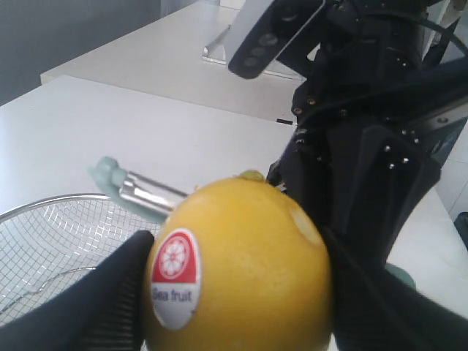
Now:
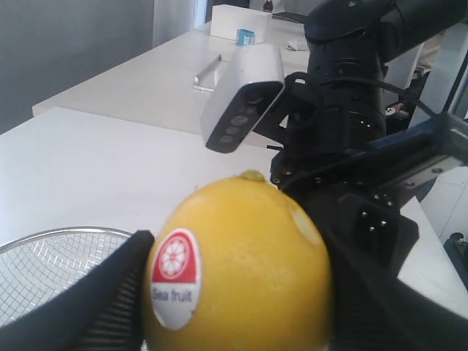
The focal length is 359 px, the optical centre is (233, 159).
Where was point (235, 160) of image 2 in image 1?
[246, 131]
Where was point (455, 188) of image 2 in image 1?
[466, 167]
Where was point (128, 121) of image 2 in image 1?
[136, 91]
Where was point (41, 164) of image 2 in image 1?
[49, 132]
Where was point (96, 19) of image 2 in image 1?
out of view
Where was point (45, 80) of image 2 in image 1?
[52, 49]
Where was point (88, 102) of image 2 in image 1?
[95, 71]
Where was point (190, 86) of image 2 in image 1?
[199, 58]
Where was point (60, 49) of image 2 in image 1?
[67, 17]
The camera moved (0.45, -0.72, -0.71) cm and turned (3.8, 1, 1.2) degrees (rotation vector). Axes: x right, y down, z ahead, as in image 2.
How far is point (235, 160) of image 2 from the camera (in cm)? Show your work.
Same point in image 1: (246, 131)
Lens distortion: small
Corrected for the turn = (246, 131) rotated by (-3.8, -1, -1.2) degrees = (239, 155)
Shift in y = 155 - 160 = -5 px, too small to triangulate
Estimated depth ~ 69.8 cm
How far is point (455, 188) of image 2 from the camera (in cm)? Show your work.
Same point in image 1: (466, 167)
Lens distortion: small
Corrected for the turn = (466, 167) rotated by (-3.8, -1, -1.2) degrees = (458, 186)
Shift in x = 458 - 455 = 3 px, too small to triangulate
Estimated depth ~ 120.0 cm
